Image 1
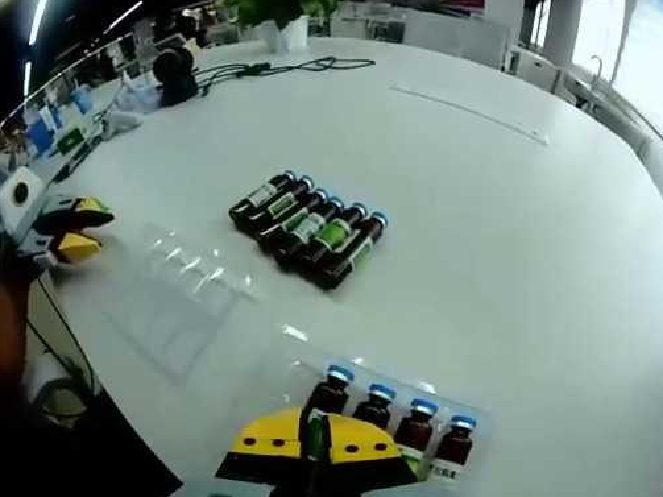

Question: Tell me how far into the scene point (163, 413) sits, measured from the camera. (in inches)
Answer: I'd estimate 5.2 in.

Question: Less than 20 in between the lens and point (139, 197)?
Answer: yes

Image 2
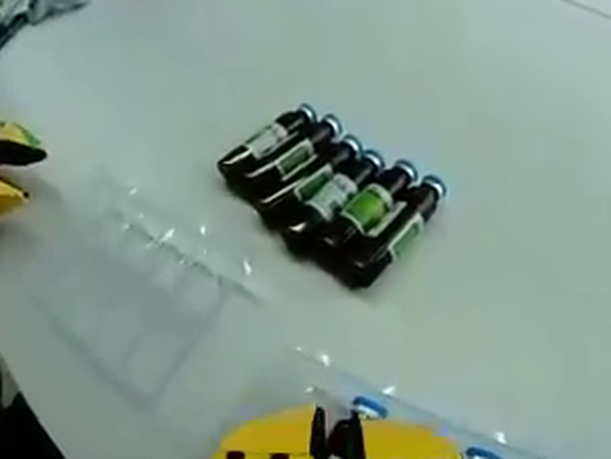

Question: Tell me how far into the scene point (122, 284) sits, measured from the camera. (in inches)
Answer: 8.7 in.

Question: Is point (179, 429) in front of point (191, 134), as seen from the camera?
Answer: yes

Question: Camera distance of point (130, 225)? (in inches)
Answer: About 9.6 in from the camera.

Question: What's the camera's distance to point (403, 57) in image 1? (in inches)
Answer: Roughly 25.3 in.

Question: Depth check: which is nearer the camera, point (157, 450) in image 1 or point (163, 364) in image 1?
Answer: It looks like point (157, 450) in image 1 is nearer.

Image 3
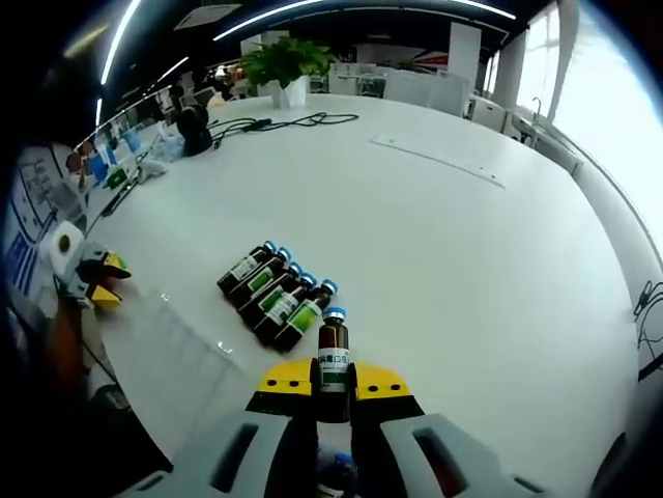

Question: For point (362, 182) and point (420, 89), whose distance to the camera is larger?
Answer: The more distant is point (420, 89).

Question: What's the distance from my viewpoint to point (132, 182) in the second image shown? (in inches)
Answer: Roughly 10.4 in.

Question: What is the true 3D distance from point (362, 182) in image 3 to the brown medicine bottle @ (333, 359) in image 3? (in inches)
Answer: Approximately 10.3 in.

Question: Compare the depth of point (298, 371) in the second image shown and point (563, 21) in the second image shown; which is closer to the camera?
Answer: Should be point (298, 371) in the second image shown.

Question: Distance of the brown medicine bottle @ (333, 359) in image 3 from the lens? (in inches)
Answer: It's about 4.0 in away.

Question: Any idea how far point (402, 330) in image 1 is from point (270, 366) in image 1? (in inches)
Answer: Straight line: 3.3 in.

